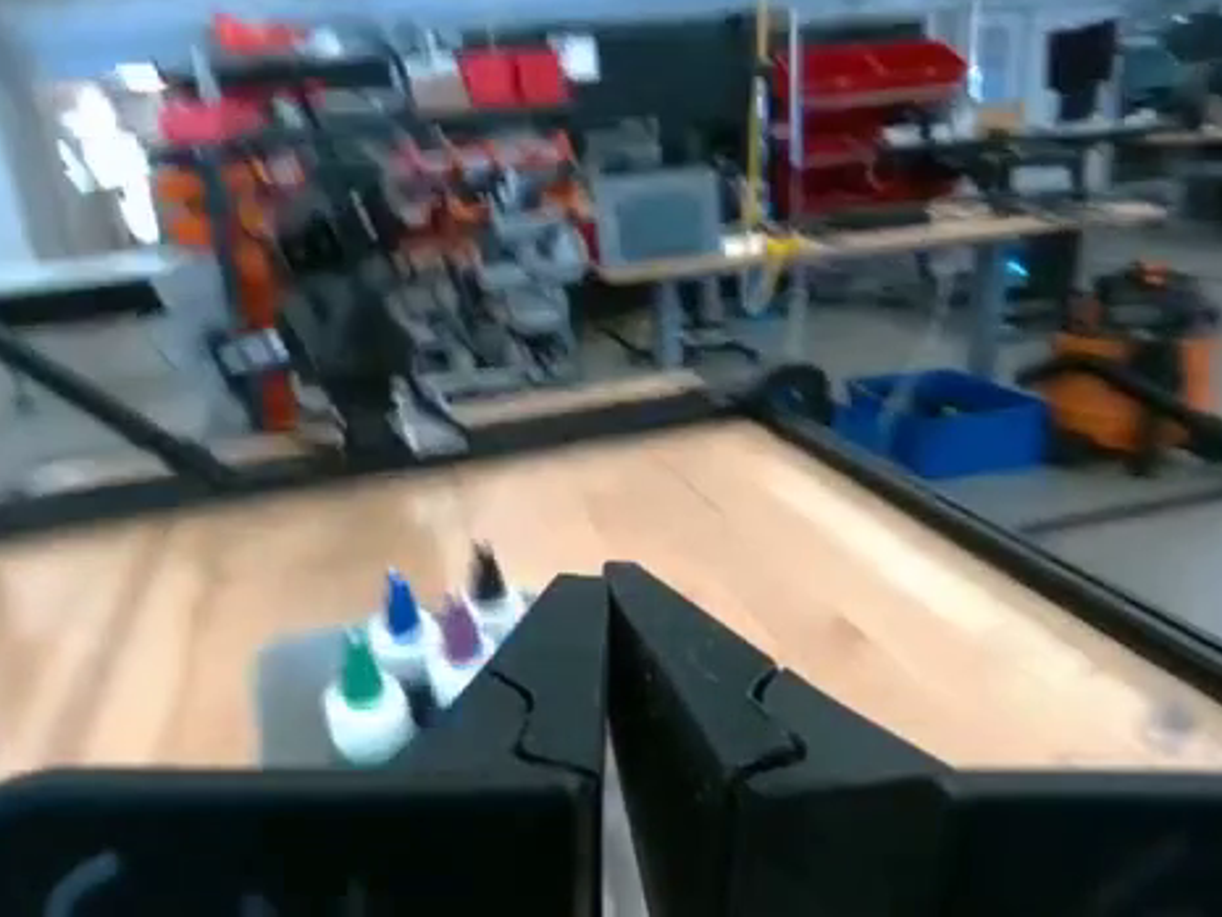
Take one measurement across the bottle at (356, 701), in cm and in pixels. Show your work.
True span ~ 2.6 cm
Edge pixels: (328, 716), (396, 682)
Span in pixels = sqrt((396 - 328)**2 + (716 - 682)**2) = 76 px
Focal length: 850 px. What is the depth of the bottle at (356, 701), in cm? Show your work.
Depth = focal length * true span / span in pixels = 850 * 2.6 / 76 = 29.1 cm
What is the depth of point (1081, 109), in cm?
371.1
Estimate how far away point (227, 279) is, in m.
2.495
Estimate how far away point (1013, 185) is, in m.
3.210
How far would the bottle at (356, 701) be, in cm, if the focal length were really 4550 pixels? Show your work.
Depth = focal length * true span / span in pixels = 4550 * 2.6 / 76 = 155.7 cm
